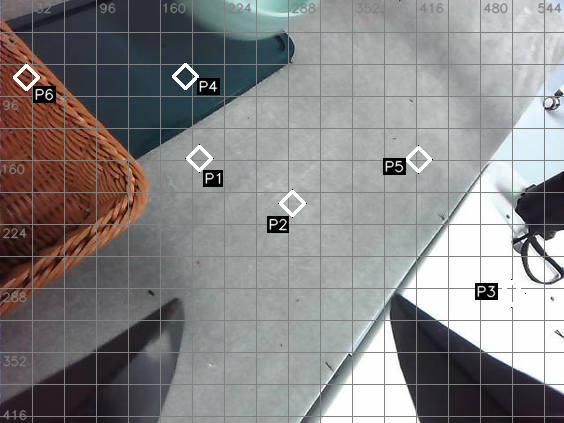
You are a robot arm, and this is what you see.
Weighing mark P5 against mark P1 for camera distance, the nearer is mark P1.
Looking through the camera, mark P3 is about 44.4 cm away.
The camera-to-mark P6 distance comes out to 28.1 cm.
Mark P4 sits 39.7 cm from the camera.
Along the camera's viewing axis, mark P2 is 39.0 cm out.
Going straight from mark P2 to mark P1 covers 9.7 cm.
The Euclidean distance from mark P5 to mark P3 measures 18.1 cm.
